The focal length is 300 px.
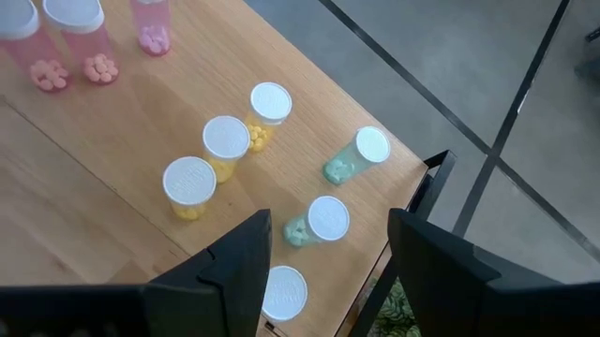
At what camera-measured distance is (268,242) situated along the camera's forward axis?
0.313 ft

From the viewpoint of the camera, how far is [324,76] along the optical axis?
0.947 ft

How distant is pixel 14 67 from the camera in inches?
7.87

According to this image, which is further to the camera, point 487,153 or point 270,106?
point 487,153

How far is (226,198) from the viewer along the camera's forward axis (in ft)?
0.72

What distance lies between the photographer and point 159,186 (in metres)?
0.21

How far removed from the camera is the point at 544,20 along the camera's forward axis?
2.63m

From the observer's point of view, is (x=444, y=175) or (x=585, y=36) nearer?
(x=444, y=175)

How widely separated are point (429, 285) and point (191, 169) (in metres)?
0.13

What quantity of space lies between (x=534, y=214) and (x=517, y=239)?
244mm

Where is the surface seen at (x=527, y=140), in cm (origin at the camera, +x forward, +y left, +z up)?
(201.7, -148.7, 19.0)

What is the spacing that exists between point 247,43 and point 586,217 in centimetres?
257.2

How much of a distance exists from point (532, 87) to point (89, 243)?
2813mm

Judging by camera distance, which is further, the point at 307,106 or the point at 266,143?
the point at 307,106

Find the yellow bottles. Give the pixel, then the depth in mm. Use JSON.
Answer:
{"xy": [227, 140], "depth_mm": 170}

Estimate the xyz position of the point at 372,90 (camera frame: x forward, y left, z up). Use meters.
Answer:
(1.676, -0.370, 0.436)

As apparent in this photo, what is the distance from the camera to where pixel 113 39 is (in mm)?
231

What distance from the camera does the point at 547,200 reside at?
1.89 metres
